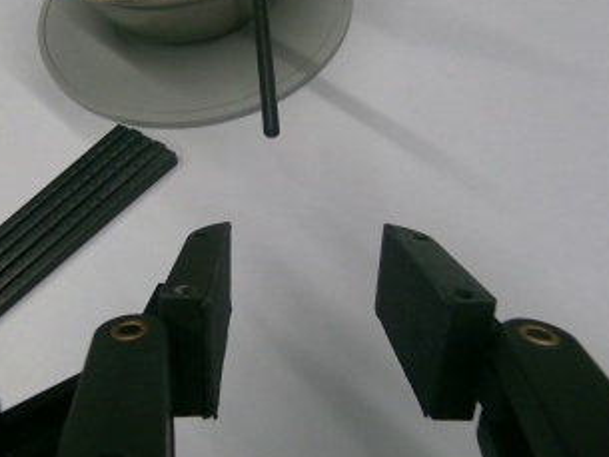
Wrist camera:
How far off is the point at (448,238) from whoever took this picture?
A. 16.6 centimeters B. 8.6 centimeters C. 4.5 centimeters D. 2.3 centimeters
A
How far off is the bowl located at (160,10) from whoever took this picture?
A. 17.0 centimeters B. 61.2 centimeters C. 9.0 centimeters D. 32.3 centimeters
A
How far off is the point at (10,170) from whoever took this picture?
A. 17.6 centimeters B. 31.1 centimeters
A
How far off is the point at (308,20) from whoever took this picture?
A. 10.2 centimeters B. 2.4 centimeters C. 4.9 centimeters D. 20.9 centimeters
D
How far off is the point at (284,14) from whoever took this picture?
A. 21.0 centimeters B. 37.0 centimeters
A
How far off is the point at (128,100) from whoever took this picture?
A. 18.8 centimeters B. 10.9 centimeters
A
